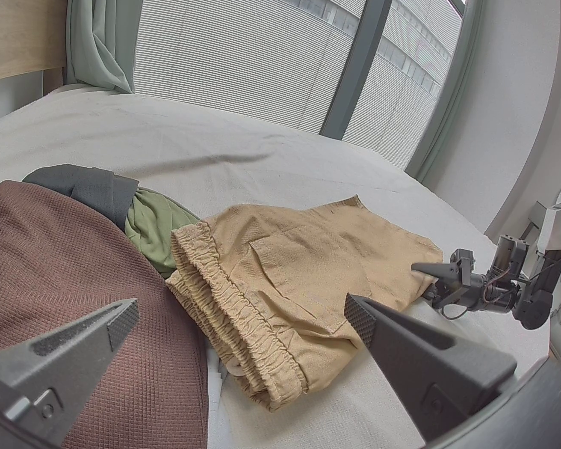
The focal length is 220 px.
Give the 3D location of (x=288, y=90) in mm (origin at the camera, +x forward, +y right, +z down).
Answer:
(1138, 72, -765)

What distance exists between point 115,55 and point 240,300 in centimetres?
108.7

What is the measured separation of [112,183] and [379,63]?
5.366ft

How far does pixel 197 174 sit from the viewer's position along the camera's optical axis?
0.382 metres

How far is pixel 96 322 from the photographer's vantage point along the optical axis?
0.059m

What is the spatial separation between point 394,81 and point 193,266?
1.778 metres

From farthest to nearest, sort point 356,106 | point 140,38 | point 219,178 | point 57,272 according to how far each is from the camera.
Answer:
point 356,106 → point 140,38 → point 219,178 → point 57,272

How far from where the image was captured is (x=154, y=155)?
1.209 ft

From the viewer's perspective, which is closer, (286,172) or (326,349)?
(326,349)

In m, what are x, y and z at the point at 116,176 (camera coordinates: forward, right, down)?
(0.233, -0.213, -0.059)

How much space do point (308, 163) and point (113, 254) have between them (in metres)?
0.619

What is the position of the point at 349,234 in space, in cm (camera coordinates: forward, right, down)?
(37.4, 11.6, 1.8)

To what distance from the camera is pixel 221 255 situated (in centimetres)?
18.8

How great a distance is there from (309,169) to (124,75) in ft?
2.851

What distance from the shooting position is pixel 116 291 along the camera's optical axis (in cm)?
14.5

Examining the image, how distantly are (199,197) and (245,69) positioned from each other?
3.200ft

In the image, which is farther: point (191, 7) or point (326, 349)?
point (191, 7)

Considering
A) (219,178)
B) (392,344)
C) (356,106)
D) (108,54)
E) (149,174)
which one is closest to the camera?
(392,344)

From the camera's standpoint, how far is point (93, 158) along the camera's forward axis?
11.14 inches

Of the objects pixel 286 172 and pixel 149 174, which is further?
pixel 286 172

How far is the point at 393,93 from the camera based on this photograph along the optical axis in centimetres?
136.9

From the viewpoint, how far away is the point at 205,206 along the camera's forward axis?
1.048 feet

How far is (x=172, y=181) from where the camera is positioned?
332 mm
